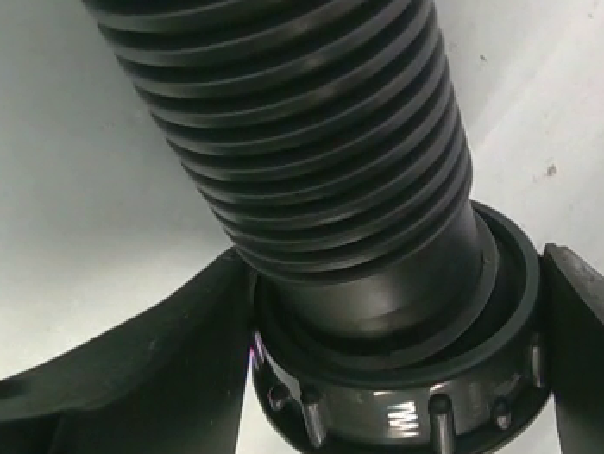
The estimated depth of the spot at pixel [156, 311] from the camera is 113 mm.
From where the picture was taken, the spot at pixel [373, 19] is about 80 mm away.
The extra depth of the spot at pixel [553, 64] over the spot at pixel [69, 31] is 53 mm.
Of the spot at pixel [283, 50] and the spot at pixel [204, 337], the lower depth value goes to the spot at pixel [283, 50].
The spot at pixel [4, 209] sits 127 mm from the camera.
